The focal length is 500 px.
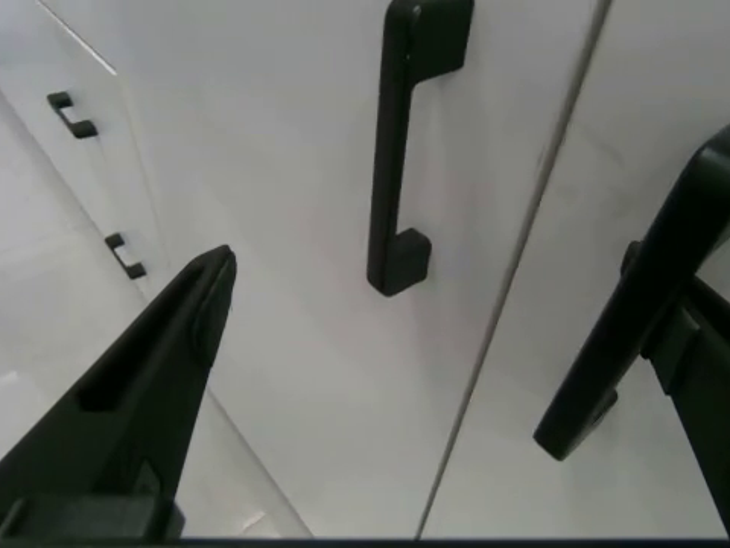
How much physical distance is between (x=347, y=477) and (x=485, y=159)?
279mm

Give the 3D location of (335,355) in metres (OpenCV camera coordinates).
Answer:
(-0.016, 0.045, 0.274)

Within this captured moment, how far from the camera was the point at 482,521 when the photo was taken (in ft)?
0.738

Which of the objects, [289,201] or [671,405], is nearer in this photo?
[671,405]

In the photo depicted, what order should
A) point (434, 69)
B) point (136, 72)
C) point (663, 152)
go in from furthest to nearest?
point (136, 72) > point (434, 69) > point (663, 152)

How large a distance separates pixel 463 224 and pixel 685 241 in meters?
0.076

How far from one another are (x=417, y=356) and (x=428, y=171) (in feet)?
0.275

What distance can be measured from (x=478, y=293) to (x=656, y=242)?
77 mm

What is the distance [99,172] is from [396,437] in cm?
58.5

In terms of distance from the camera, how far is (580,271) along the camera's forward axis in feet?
0.424

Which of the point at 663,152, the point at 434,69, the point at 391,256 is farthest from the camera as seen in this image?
the point at 391,256

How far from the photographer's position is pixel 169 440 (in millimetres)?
87

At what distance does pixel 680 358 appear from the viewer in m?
0.092

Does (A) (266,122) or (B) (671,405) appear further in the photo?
(A) (266,122)

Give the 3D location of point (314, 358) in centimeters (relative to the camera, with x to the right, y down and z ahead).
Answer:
(-3.0, 5.1, 30.2)

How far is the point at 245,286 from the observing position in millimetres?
345

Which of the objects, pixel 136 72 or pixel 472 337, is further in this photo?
pixel 136 72

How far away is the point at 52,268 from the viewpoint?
0.994m

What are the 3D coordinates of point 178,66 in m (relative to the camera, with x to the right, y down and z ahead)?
(-0.102, -0.114, 0.279)

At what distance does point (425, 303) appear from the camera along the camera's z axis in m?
0.188

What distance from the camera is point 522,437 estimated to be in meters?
0.178

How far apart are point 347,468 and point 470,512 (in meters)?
0.129

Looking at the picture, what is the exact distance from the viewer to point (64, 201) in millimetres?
1139
